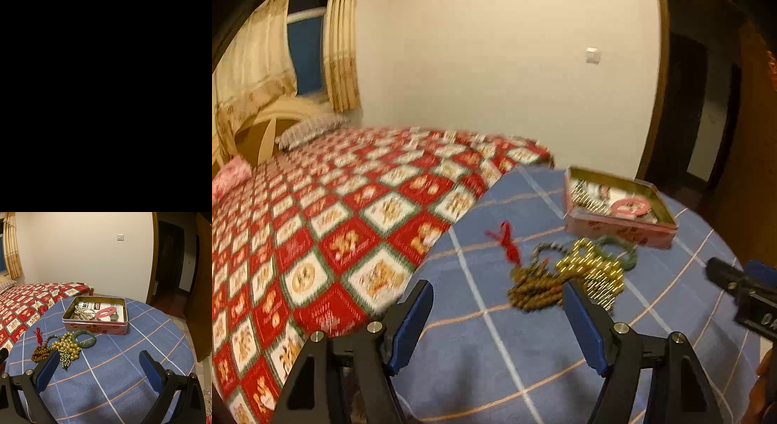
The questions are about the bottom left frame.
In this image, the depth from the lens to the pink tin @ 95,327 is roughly 11.4 in.
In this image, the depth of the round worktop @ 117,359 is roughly 9.2 in.
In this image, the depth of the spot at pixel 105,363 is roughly 8.8 in.
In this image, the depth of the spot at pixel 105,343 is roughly 10.8 in.
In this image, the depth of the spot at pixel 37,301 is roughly 18.6 in.
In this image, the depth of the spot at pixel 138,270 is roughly 48.0 in.
